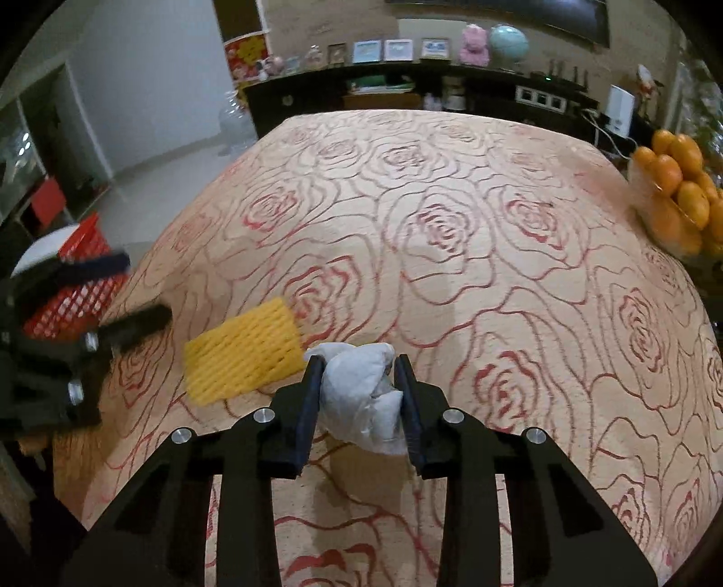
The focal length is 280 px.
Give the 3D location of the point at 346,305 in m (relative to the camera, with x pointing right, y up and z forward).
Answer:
(-0.008, -0.006, 0.177)

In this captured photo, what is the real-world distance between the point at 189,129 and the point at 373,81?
171.8cm

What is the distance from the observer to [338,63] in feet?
3.099

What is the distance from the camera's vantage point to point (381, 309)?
0.173 metres

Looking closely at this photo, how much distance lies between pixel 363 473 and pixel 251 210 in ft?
0.846

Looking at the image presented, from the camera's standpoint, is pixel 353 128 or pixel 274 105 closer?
pixel 353 128

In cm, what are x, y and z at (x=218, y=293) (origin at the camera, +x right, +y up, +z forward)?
(-10.9, 0.3, 19.8)

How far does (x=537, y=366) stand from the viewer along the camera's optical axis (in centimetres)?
13.4

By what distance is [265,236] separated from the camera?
0.234 metres

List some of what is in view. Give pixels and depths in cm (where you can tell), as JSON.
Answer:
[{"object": "red mesh basket", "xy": [78, 292]}, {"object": "yellow foam net sleeve", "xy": [244, 356]}, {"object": "crumpled white tissue", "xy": [361, 398], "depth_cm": 9.1}, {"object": "dark low cabinet", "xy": [406, 90], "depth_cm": 99.4}]

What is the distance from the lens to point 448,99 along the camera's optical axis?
1050mm

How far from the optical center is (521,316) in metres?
0.156

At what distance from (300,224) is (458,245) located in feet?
0.444

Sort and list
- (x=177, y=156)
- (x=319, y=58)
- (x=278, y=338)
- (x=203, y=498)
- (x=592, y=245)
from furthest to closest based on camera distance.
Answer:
1. (x=177, y=156)
2. (x=319, y=58)
3. (x=592, y=245)
4. (x=278, y=338)
5. (x=203, y=498)

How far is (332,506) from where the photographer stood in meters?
0.105

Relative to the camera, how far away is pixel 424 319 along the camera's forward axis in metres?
0.164

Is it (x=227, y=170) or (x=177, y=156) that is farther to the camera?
(x=177, y=156)

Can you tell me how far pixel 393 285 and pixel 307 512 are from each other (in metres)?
0.146
